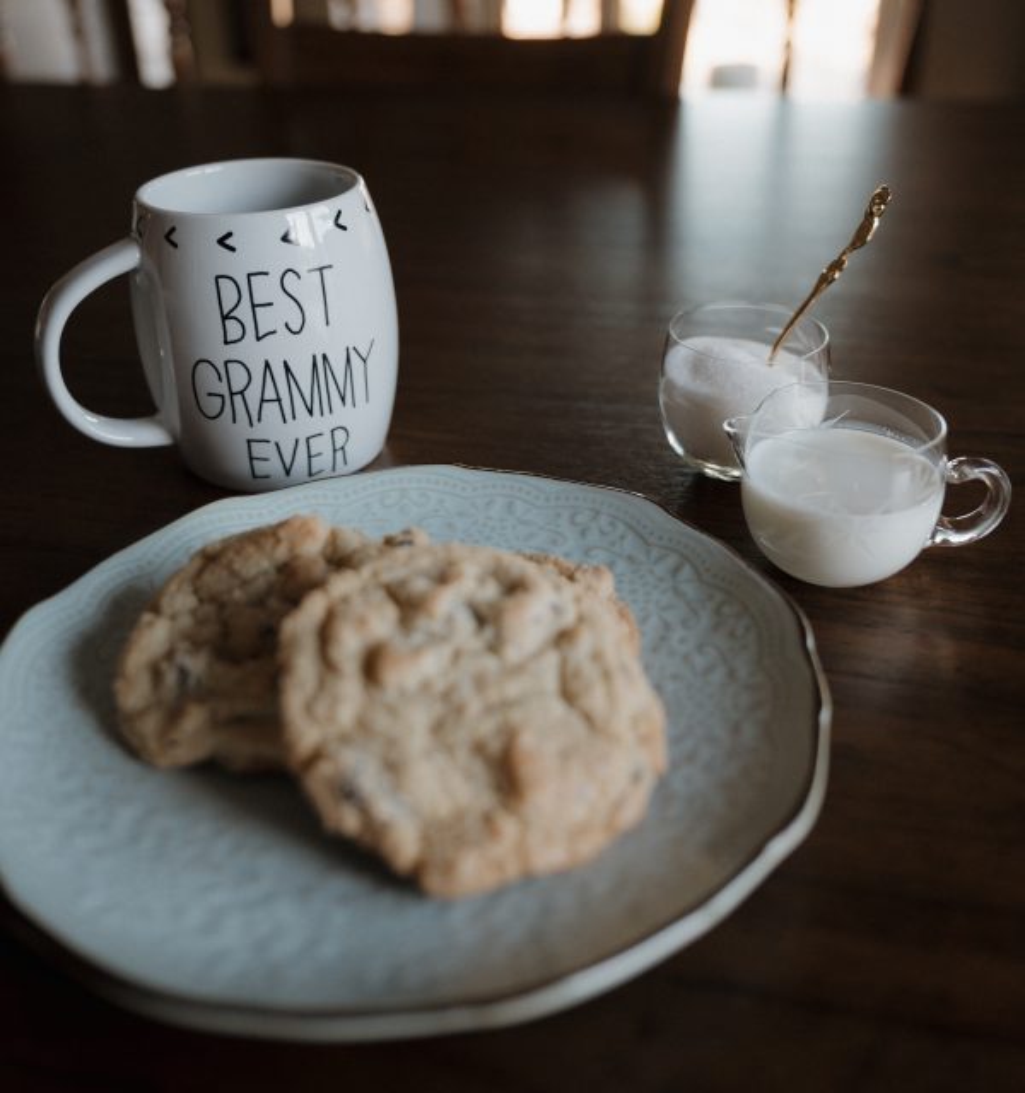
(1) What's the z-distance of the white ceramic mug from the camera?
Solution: About 551 millimetres.
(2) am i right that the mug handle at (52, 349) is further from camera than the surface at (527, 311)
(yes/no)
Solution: No.
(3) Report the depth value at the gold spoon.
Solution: About 583 millimetres.
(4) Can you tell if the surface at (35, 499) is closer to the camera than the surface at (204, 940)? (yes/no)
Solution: No.
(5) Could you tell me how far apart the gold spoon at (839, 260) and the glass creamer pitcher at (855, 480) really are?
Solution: About 89 millimetres.
